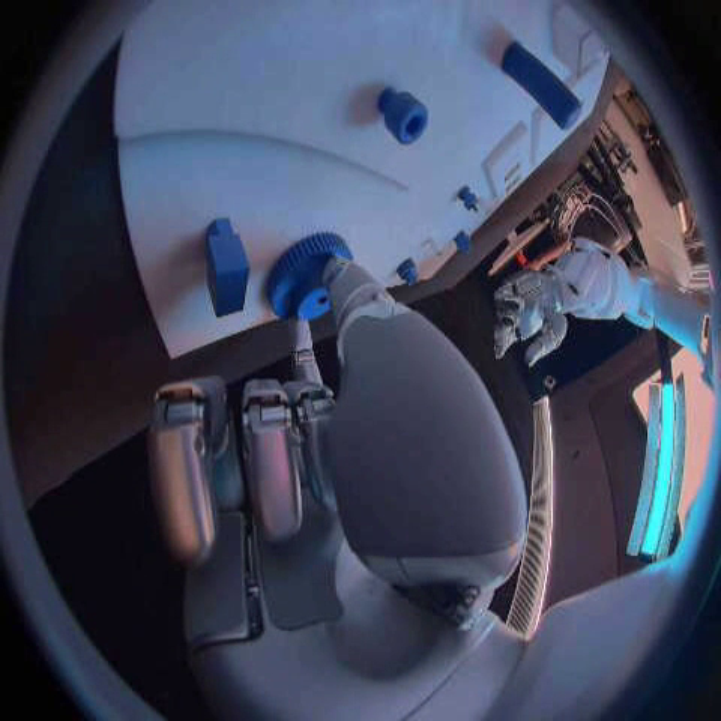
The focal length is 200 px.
- Find the distance between pixel (269,236) and the camera. Report lengths in cm. Use a full sentence.
- From the viewpoint of this photo, pixel (269,236) is 8.9 cm away.
- At what distance from the camera does pixel (274,284) appear (cm)? Tell me briefly.
- From the lens, pixel (274,284) is about 11.5 cm away.
- Distance of pixel (388,167) from the lens (cm)? Tell me briefly.
- Judging by eye, pixel (388,167) is 8.9 cm from the camera.
- Determine the distance from pixel (242,235) to pixel (274,284). Report lengths in cm. Tell me briefly.
- Straight-line distance, pixel (242,235) to pixel (274,284): 3.9 cm.
- Assess if pixel (376,232) is at a larger distance from the camera than pixel (320,325). Reply YES or NO.
- NO
